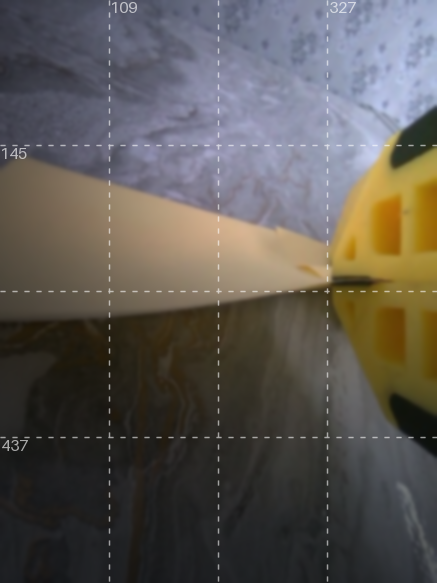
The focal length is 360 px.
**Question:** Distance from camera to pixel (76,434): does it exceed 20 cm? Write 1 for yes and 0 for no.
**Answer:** 0

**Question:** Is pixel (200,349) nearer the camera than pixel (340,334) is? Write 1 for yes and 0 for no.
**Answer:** 1

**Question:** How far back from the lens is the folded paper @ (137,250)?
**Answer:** That's 11.7 cm.

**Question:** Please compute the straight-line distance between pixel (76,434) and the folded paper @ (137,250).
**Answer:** approx 6.1 cm

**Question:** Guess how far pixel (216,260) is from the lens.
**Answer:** I'd say 12.8 cm.

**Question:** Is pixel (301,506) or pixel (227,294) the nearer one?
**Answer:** Pixel (301,506) sits closer.

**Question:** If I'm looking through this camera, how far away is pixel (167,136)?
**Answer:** I'd say 19.4 cm.

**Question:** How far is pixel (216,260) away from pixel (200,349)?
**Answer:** Roughly 3.9 cm.

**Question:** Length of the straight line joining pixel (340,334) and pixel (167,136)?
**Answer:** It's about 13.9 cm.

